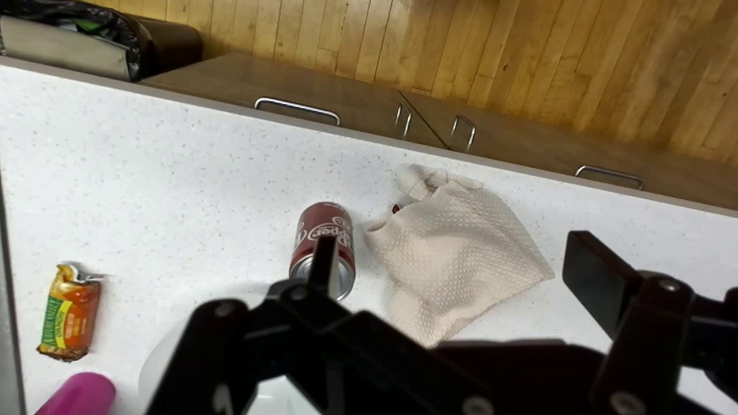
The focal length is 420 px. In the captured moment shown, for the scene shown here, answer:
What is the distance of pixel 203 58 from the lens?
118.7 cm

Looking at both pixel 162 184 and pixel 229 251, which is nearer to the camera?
pixel 162 184

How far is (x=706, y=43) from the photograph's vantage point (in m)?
1.266

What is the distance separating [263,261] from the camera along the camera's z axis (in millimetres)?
459

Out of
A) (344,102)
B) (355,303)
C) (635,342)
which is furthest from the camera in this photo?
(344,102)

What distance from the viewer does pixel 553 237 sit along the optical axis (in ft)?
1.560

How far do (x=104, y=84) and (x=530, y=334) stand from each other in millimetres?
540

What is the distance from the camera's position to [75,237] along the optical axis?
0.431 metres

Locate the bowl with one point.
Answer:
(158,364)

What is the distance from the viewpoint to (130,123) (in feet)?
1.284

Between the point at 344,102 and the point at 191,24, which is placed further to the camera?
the point at 191,24

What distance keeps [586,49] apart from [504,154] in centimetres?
82.5

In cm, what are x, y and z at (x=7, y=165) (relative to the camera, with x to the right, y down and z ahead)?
(-34.5, -3.6, 39.8)

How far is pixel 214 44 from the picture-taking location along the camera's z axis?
117.5 cm

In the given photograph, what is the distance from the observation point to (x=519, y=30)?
1213mm

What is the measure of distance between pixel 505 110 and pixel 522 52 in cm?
17.1

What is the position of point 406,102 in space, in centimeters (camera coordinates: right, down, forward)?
(7.7, -23.2, 97.8)

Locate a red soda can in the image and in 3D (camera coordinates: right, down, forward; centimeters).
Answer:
[322,219], at (-4.8, 1.6, 39.6)

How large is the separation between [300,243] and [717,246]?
1.605ft
